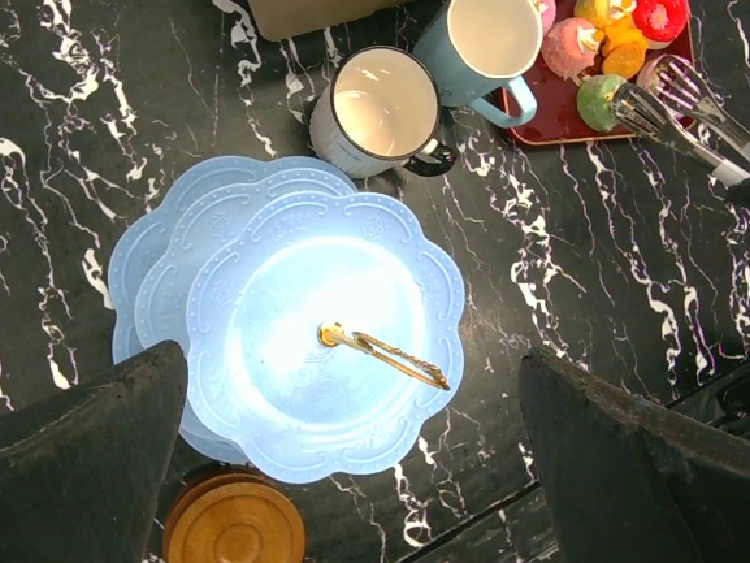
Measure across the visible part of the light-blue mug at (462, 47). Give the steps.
True size: about 9.9 cm
Opposite edges: (417, 43), (537, 54)
Apparent size = sqrt((537 - 417)^2 + (54 - 43)^2) = 121 px
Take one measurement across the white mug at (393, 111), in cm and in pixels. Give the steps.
True size: about 10.1 cm
Opposite edges: (312, 113), (438, 111)
Apparent size = sqrt((438 - 312)^2 + (113 - 111)^2) = 126 px
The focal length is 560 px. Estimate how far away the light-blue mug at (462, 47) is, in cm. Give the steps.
Depth = focal length * true size / apparent size = 560 * 9.9 / 121 = 45.8 cm
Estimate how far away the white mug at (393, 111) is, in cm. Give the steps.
Depth = focal length * true size / apparent size = 560 * 10.1 / 126 = 44.9 cm
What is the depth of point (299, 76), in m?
0.506
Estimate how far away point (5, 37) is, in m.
0.441
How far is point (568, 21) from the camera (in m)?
0.554
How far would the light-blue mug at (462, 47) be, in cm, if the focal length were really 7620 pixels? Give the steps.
Depth = focal length * true size / apparent size = 7620 * 9.9 / 121 = 623.5 cm
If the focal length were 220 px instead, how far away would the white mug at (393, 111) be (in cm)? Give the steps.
Depth = focal length * true size / apparent size = 220 * 10.1 / 126 = 17.6 cm
